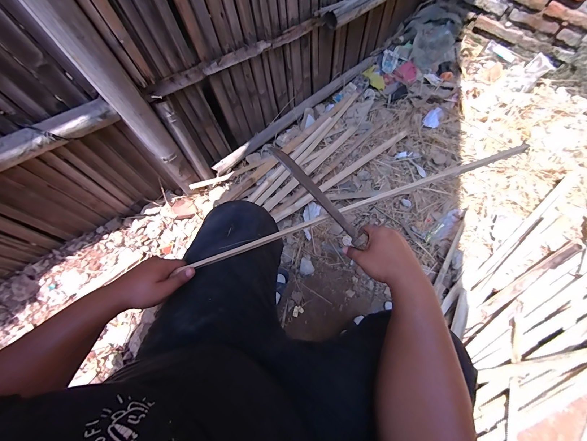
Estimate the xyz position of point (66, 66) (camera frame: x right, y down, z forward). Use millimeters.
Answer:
(-493, -335, 544)

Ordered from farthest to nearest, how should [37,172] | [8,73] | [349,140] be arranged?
[349,140] → [37,172] → [8,73]

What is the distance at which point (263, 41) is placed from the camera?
2.532 ft

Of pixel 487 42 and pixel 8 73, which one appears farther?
pixel 487 42

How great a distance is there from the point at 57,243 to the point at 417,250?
1188 mm

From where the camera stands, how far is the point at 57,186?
69.7 centimetres

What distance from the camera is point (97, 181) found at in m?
0.759

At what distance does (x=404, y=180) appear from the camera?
94.6 cm

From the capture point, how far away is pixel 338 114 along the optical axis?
109.2cm

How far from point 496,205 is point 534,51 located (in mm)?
810

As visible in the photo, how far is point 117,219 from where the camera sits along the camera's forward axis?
2.844 ft

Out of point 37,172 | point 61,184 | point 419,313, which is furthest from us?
point 61,184

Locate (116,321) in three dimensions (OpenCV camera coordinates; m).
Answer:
(-0.534, 0.303, 0.755)

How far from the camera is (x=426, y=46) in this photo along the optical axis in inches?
47.72

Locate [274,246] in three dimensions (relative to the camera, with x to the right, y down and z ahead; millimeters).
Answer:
(-38, 52, 506)

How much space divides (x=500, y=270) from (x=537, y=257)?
5.33 inches

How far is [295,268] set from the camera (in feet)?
2.793

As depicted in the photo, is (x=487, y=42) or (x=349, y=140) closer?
(x=349, y=140)

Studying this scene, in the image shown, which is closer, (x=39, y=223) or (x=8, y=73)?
(x=8, y=73)

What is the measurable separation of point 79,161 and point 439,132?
1229 millimetres

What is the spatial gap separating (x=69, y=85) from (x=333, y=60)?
3.052 ft

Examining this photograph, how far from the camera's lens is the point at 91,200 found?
0.790 metres

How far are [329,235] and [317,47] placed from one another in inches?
28.39
